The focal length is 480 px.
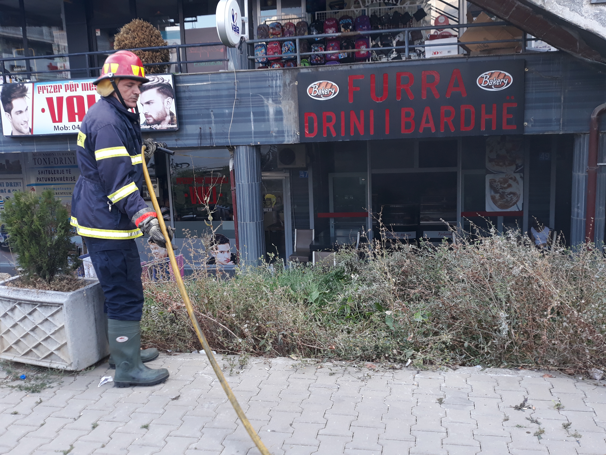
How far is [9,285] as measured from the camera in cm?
406

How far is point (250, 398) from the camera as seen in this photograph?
11.2ft

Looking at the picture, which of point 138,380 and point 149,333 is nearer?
point 138,380

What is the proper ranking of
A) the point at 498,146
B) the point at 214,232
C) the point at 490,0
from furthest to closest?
the point at 498,146 → the point at 490,0 → the point at 214,232

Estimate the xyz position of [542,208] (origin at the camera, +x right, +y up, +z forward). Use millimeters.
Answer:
(4605, 374, 9203)

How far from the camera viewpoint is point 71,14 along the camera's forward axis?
944 centimetres

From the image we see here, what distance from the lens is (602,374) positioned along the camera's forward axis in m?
3.46

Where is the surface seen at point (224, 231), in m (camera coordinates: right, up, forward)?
(-1.58, -0.09, 9.73)

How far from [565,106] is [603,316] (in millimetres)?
4130

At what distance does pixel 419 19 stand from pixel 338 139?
2.83 m

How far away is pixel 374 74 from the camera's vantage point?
23.1ft

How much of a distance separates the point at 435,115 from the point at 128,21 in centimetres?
636

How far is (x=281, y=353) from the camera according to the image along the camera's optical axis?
13.5 ft

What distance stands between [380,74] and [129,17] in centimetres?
547

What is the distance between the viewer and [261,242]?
7.85 meters

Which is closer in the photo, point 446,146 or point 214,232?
point 214,232

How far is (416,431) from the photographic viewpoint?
2959 mm

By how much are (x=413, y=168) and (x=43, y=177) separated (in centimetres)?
799

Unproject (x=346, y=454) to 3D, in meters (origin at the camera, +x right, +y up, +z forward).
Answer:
(0.25, -1.31, 2.76)

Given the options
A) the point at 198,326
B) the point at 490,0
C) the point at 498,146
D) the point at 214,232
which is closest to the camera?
the point at 198,326

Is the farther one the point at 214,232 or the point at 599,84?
the point at 599,84

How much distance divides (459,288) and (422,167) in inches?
232

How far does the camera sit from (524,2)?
225 inches
